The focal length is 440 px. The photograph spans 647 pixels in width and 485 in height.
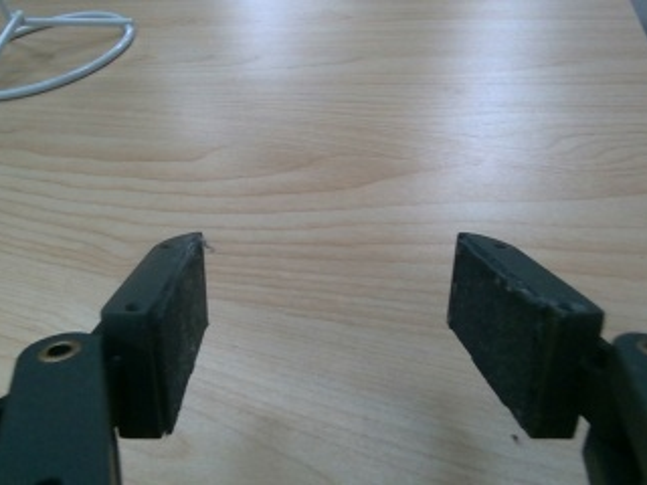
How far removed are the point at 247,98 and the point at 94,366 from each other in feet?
0.68

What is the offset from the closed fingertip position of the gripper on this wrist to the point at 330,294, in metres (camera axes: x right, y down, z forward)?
(0.001, 0.011, 0.036)

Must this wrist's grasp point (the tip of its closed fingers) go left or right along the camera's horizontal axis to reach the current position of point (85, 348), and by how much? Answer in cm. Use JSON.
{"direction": "left", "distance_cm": 3.7}

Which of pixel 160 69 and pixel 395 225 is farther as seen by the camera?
pixel 160 69

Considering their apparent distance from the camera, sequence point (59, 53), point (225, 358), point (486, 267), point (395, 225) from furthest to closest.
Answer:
point (59, 53) > point (395, 225) > point (225, 358) > point (486, 267)

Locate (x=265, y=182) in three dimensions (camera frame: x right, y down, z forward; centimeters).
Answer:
(-2.5, -2.6, 19.1)

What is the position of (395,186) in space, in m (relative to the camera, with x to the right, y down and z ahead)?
(0.029, -0.023, 0.182)

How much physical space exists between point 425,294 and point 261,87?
16.2cm

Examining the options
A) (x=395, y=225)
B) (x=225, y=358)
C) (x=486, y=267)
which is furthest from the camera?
(x=395, y=225)

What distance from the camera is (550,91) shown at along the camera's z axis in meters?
0.22

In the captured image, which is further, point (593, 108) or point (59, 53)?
point (59, 53)

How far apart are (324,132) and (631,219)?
0.13 metres

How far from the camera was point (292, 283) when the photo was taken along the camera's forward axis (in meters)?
0.15

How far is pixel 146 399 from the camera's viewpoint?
68 millimetres

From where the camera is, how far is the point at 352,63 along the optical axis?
0.849ft

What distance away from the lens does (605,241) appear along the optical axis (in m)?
0.15

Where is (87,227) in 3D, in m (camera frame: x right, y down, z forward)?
(-0.101, -0.006, 0.181)

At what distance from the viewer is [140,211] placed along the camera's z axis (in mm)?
186

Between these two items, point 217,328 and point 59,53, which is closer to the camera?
point 217,328

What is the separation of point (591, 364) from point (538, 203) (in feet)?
0.37

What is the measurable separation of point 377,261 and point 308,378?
4.9 centimetres

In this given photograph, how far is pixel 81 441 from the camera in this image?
0.160ft

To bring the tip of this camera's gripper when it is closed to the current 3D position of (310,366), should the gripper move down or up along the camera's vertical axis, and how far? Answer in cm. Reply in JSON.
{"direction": "down", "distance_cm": 3.1}

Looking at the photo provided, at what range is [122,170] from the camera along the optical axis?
0.21 meters

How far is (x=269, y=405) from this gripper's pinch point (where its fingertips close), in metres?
0.04

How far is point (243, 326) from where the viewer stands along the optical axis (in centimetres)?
14.3
